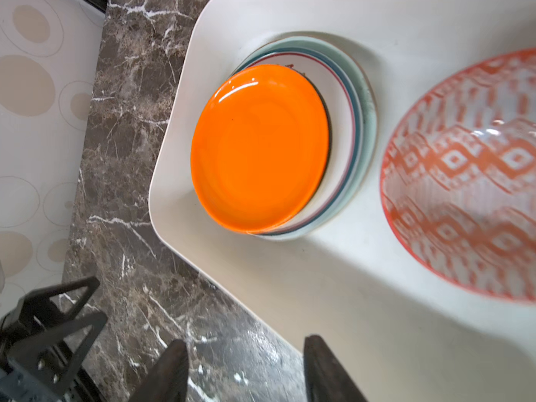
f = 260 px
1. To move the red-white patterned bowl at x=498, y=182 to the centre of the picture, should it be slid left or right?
left
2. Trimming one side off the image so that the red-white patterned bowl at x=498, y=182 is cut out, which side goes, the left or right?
right
